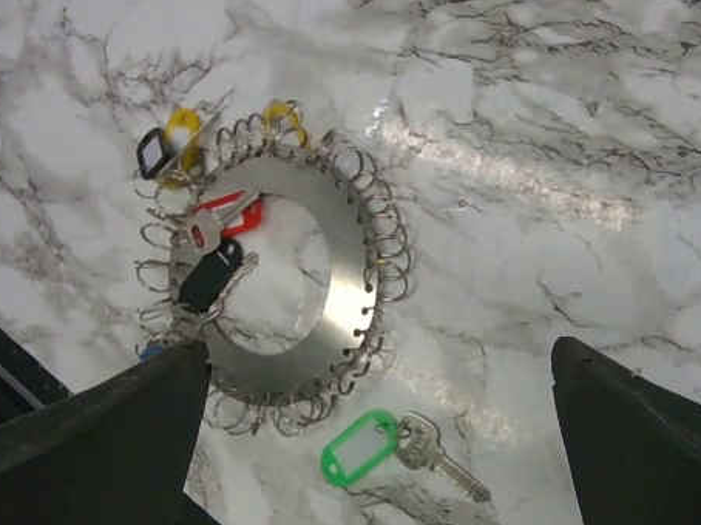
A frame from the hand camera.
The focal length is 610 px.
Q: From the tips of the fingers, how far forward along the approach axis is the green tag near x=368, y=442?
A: 0.05 meters forward.
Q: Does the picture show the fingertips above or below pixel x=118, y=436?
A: Above.
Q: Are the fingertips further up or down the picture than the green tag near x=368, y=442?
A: Up.
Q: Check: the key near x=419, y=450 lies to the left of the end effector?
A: Nope.
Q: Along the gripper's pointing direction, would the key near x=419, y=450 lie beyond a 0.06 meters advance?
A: Nope.
